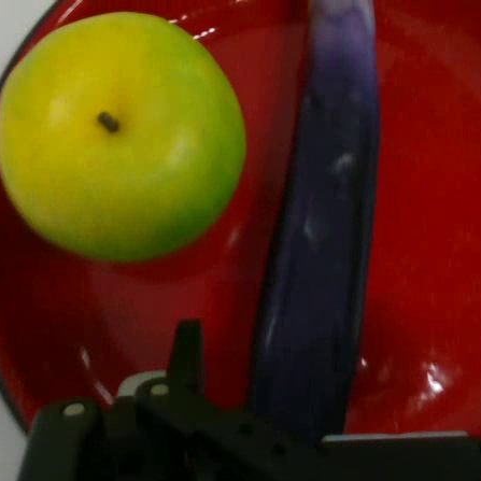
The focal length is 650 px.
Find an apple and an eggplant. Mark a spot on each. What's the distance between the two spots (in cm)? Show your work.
Apple: pixel (121, 133), depth ≈ 19.6 cm
Eggplant: pixel (320, 270), depth ≈ 19.8 cm
Difference in the image plane ≈ 7.3 cm
Depth difference = 19.8 - 19.6 = 0.2 cm
Total distance = √(difference in the image plane² + depth difference²) = √(7.3² + 0.2²) = 7.3 cm
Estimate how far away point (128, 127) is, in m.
0.196
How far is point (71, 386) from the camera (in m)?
0.225
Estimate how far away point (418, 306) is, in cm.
23.4
